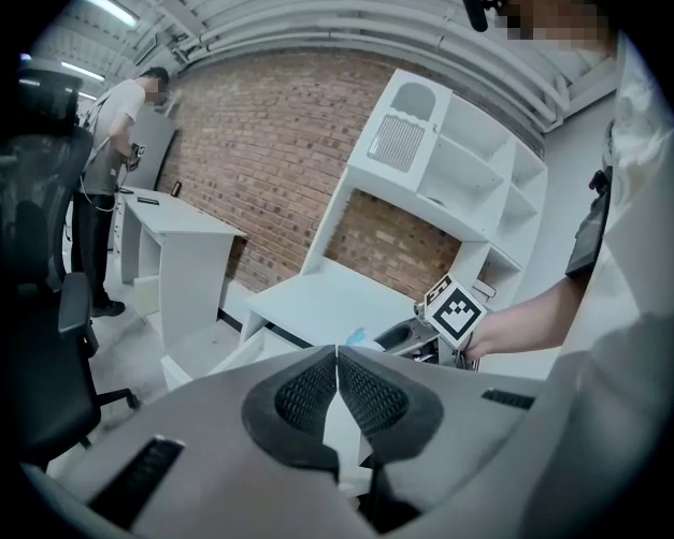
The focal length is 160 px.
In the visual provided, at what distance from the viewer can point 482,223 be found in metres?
0.62

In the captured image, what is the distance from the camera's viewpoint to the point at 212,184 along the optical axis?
3.399ft

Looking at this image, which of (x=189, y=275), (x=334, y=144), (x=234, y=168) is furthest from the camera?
(x=234, y=168)

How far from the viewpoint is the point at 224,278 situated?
3.622 ft

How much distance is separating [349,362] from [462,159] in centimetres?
95.6

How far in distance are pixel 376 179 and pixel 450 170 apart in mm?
493

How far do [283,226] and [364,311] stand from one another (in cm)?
74.3

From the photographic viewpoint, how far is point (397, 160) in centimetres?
55.4

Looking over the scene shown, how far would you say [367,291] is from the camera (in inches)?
35.52

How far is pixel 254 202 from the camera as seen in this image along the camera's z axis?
1.01m

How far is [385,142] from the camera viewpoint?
0.55 meters

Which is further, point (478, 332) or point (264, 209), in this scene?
point (264, 209)

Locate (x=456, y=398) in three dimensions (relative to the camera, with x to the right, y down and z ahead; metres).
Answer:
(0.045, 0.049, 0.043)

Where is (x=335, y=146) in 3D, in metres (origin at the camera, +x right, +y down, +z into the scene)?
(-0.006, -0.772, 0.870)

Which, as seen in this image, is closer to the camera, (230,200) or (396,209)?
(396,209)

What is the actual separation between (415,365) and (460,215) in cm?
101.8

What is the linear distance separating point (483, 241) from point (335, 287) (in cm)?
73.4

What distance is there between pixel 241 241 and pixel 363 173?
3.096 feet

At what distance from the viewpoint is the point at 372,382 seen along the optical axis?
69 mm

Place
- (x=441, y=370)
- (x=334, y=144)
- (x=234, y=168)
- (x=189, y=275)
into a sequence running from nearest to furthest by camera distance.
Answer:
(x=441, y=370) < (x=189, y=275) < (x=334, y=144) < (x=234, y=168)

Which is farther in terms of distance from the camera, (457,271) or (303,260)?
(303,260)

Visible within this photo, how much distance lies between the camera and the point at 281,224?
1003 mm

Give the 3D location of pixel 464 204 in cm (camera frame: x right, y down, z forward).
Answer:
(73.0, -36.9, 74.8)
